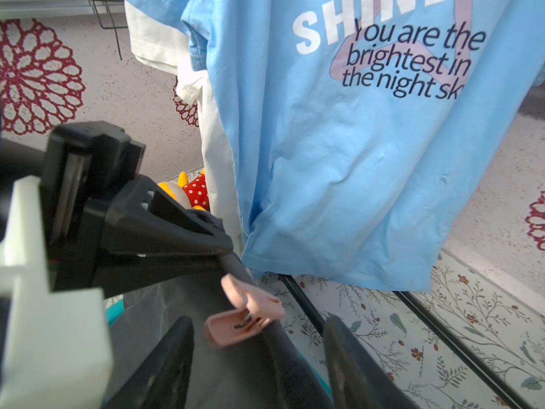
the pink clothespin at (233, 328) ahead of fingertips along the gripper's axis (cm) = 0.7
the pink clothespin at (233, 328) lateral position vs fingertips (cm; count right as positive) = -1.3
